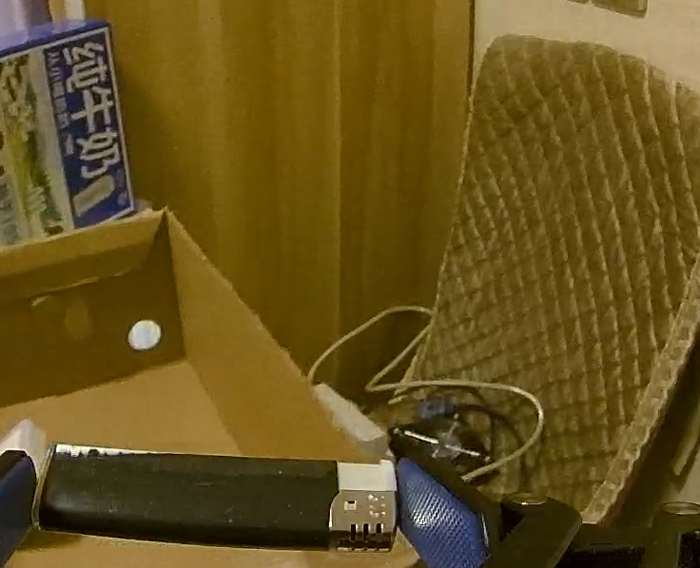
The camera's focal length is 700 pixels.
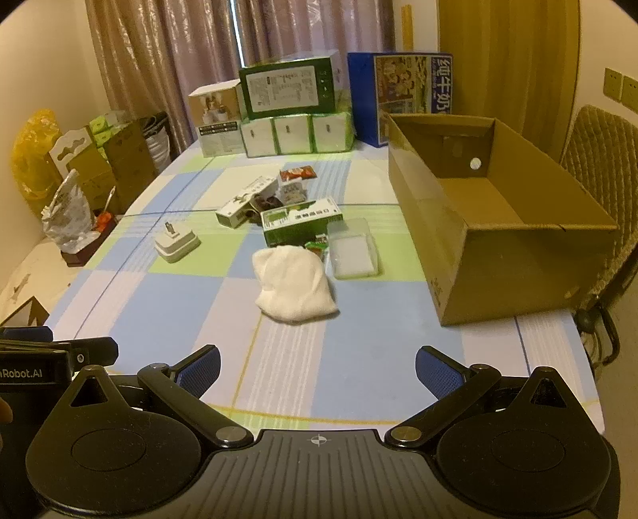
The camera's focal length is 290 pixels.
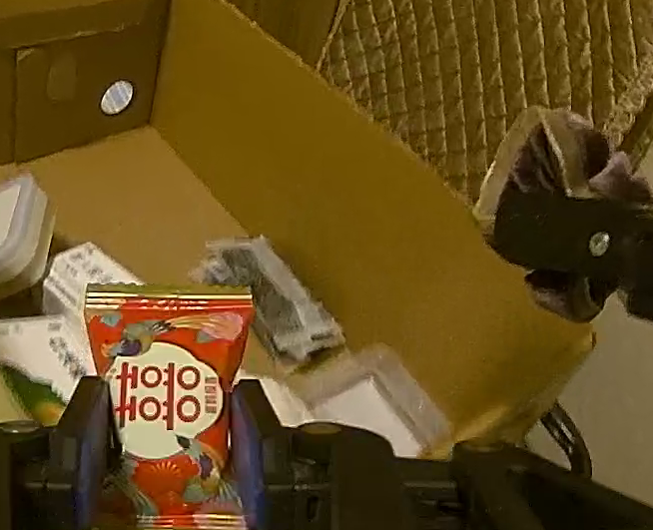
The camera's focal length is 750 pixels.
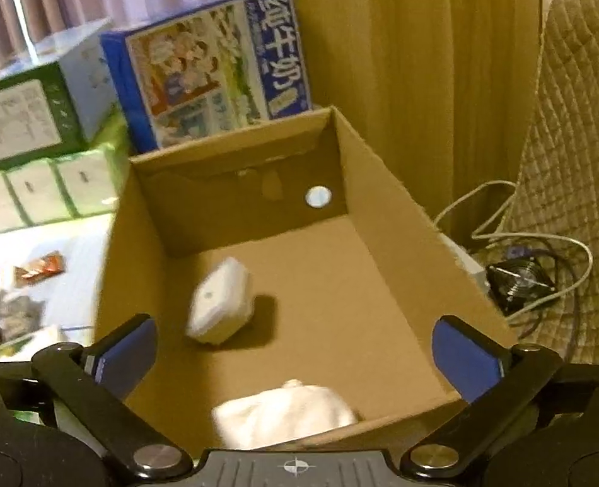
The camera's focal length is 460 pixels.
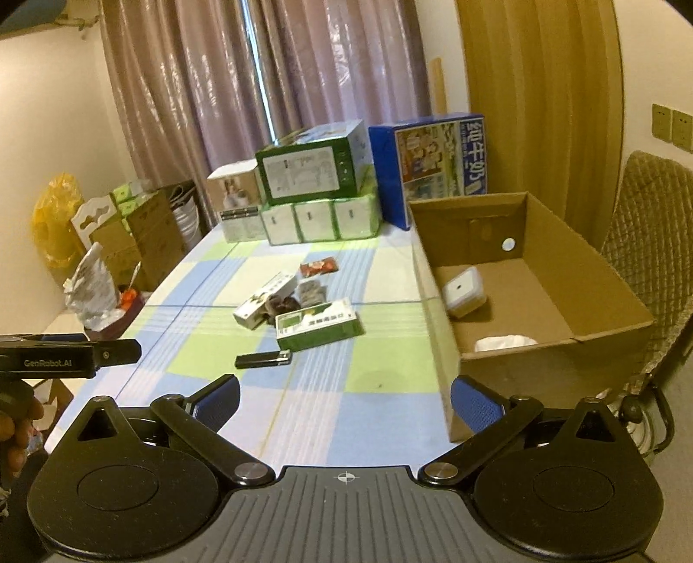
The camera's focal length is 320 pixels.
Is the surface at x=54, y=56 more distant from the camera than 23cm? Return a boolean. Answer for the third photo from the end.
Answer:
true
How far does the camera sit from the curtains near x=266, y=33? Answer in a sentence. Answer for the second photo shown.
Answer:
The curtains near x=266, y=33 sit about 116.3cm away.
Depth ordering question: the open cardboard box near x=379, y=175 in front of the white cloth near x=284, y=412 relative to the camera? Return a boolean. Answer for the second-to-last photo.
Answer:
false
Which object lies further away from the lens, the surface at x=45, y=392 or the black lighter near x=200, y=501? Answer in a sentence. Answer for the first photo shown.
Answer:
The surface at x=45, y=392, it's more distant.
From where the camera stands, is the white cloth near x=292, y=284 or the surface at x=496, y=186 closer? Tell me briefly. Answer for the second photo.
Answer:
The white cloth near x=292, y=284.
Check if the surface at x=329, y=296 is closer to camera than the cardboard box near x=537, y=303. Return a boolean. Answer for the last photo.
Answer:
false
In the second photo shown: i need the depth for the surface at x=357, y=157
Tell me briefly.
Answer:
Depth: 60.9cm.
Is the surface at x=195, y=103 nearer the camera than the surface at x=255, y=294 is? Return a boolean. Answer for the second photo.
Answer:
false
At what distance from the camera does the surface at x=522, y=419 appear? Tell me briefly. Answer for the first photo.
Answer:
Around 82.5cm.
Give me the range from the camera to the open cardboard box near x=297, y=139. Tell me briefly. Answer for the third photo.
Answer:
Roughly 40.5cm.
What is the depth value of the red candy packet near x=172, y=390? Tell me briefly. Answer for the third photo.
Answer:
Around 15.4cm.
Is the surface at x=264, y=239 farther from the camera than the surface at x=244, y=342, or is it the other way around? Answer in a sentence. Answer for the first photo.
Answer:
The surface at x=264, y=239 is farther.
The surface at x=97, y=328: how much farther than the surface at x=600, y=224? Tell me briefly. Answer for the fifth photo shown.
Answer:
About 22.1cm.
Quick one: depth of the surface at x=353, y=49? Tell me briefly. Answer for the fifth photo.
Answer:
Estimated at 120.7cm.
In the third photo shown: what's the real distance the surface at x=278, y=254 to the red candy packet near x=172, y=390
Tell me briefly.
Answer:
Around 30.1cm.
